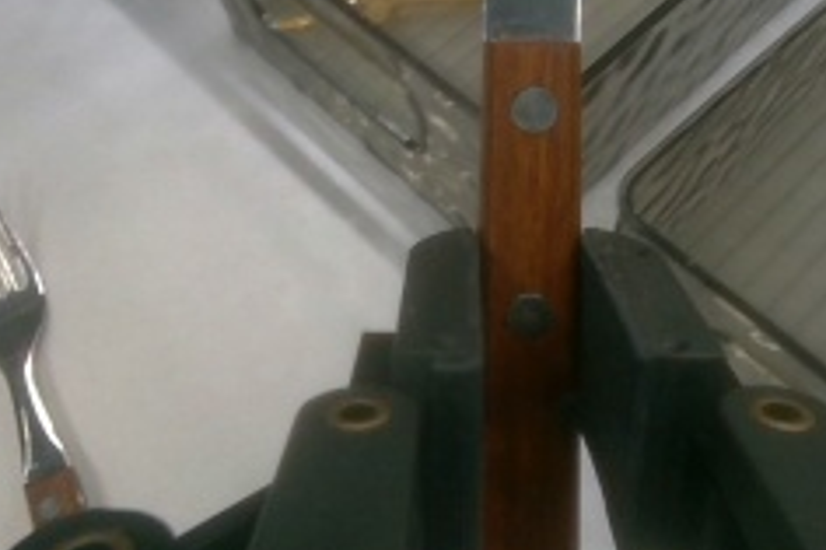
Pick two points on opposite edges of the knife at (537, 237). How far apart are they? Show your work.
Physical size: about 1.1 cm
Edges: (482, 237), (576, 238)
Apparent size = sqrt((576 - 482)^2 + (238 - 237)^2) = 94 px
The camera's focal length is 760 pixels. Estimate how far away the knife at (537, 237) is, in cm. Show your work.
Distance = focal length * physical size / apparent size = 760 * 1.1 / 94 = 8.9 cm
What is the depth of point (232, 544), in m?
0.063
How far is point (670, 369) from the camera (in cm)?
6.9
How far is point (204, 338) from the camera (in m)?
0.240
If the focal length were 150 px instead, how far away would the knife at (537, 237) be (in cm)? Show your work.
Distance = focal length * physical size / apparent size = 150 * 1.1 / 94 = 1.8 cm
